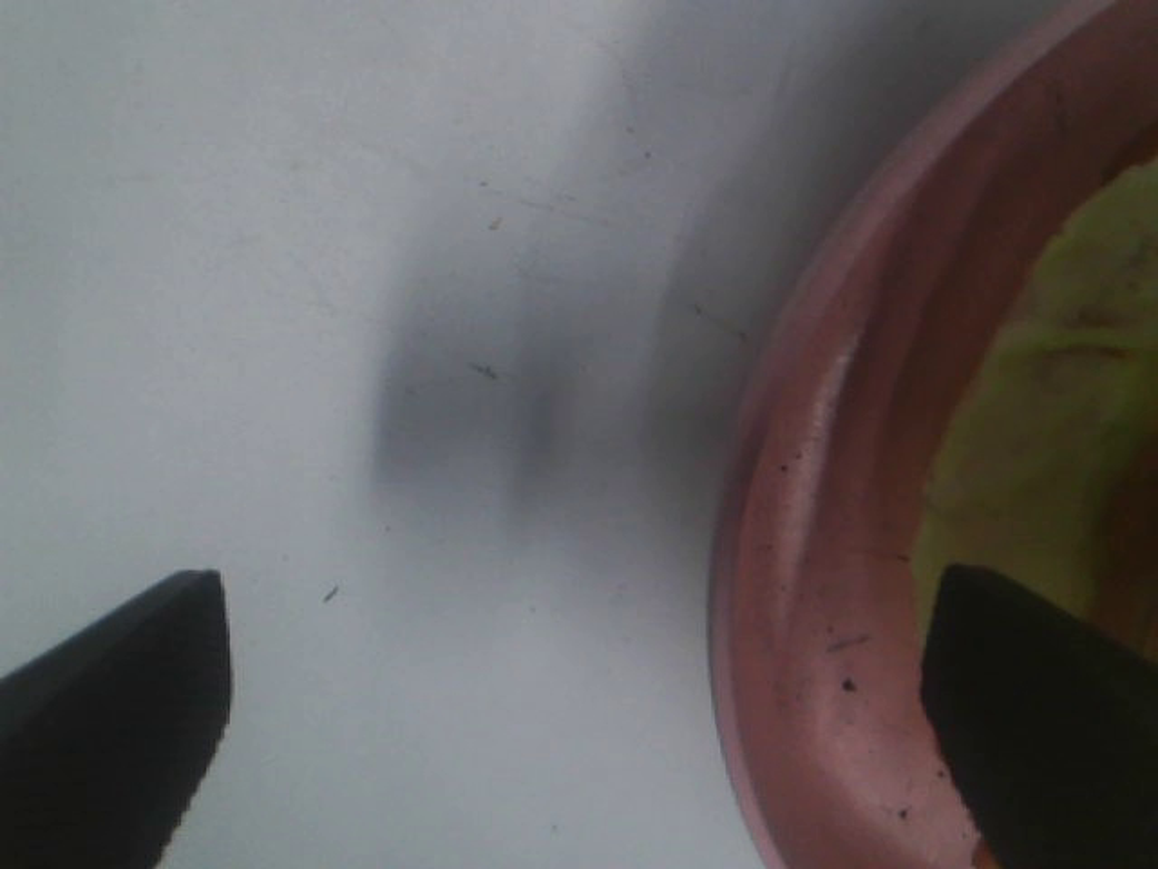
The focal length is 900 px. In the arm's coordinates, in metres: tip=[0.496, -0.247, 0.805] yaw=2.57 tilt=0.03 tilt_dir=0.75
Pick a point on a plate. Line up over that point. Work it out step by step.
Plate: at (797, 598)
Going straight down, the gripper lands at: (576, 465)
Error right in the image ≈ 0.040 m
Error up in the image ≈ -0.020 m
Image right, in the arm's axes = (cos(yaw), sin(yaw)) = (cos(2.57), sin(2.57)) = (-0.841, 0.541)
Image up, in the arm's axes = (-sin(yaw), cos(yaw)) = (-0.541, -0.841)
Move = error right × image right + error up × image up = 0.040 × (-0.841, 0.541) + (-0.020) × (-0.541, -0.841) = (-0.023, 0.038) m
Target = tip + move = (0.496, -0.247) + (-0.023, 0.038) = (0.473, -0.209) m
Distance to move = √((-0.023)² + 0.038²) = 0.044 m
Lined up already (within 0.02 m)? 0.044 ≥ 0.02, so no
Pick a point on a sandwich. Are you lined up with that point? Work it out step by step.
Sandwich: at (1032, 437)
Going straight down, the gripper lands at: (576, 465)
Error right in the image ≈ 0.069 m
Error up in the image ≈ 0.018 m
Image right, in the arm's axes = (cos(yaw), sin(yaw)) = (cos(2.57), sin(2.57)) = (-0.841, 0.541)
Image up, in the arm's axes = (-sin(yaw), cos(yaw)) = (-0.541, -0.841)
Move = error right × image right + error up × image up = 0.069 × (-0.841, 0.541) + 0.018 × (-0.541, -0.841) = (-0.068, 0.022) m
Target = tip + move = (0.496, -0.247) + (-0.068, 0.022) = (0.428, -0.225) m
Distance to move = √((-0.068)² + 0.022²) = 0.071 m
Lined up (within 0.02 m)? 0.071 ≥ 0.02, so no
